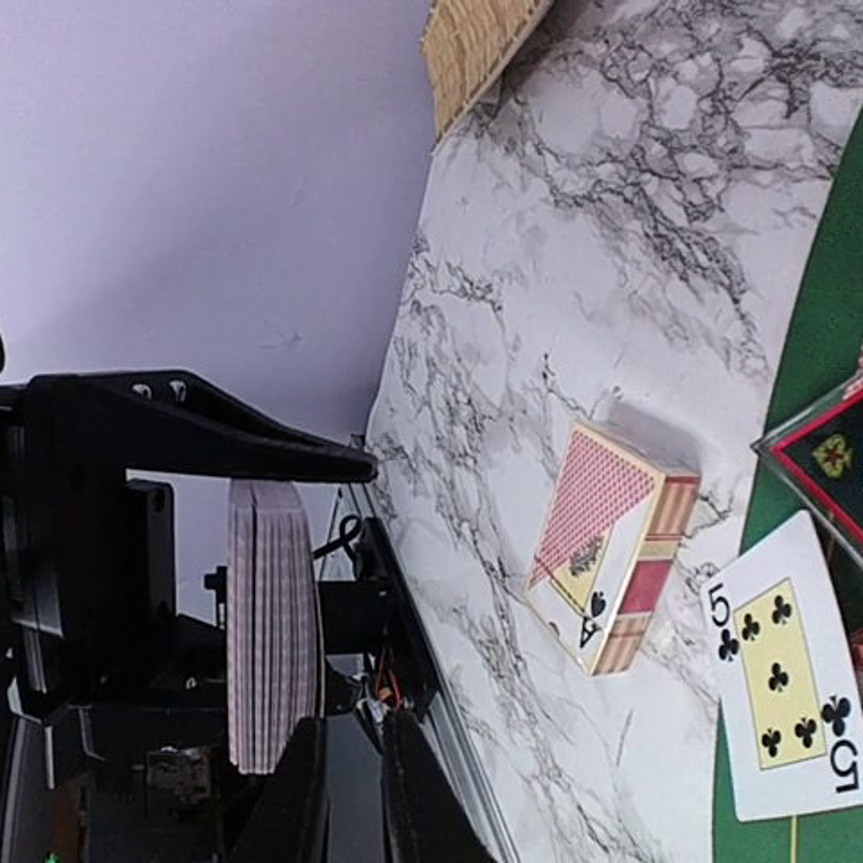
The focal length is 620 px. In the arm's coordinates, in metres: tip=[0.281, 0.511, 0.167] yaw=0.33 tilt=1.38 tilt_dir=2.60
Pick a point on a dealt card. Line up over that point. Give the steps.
Dealt card: at (779, 642)
Going straight down, the gripper lands at: (357, 740)
Gap right in the picture: about -0.020 m (as if seen from straight overhead; perspective puts the point's pixel right of the landing spot)
Gap up in the picture: about 0.008 m
Picture right, in the arm's axes = (cos(yaw), sin(yaw)) = (cos(0.33), sin(0.33)) = (0.946, 0.324)
Picture up, in the arm's axes = (-sin(yaw), cos(yaw)) = (-0.324, 0.946)
Move = gap right * picture right + gap up * picture up = -0.020 * (0.946, 0.324) + 0.008 * (-0.324, 0.946) = (-0.022, 0.001) m
New position = tip + move = (0.281, 0.511) + (-0.022, 0.001) = (0.259, 0.512) m
Length of the move = sqrt((-0.022)^2 + 0.001^2) = 0.022 m
Already lined up (within 0.02 m)? 0.022 >= 0.02, so no
